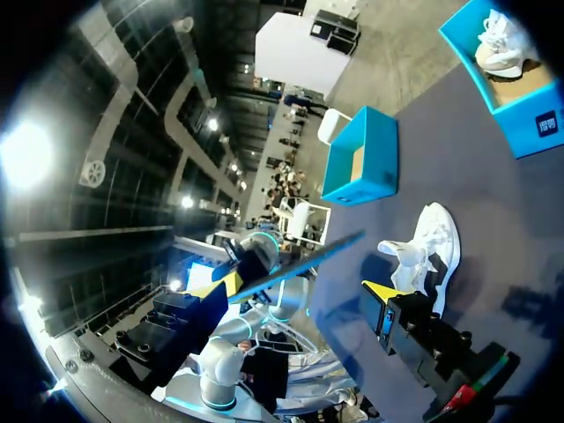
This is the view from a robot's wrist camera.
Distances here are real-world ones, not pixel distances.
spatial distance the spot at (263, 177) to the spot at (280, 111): 279 cm
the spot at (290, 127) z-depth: 669 cm
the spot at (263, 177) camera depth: 671 cm
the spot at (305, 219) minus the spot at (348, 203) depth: 147 cm
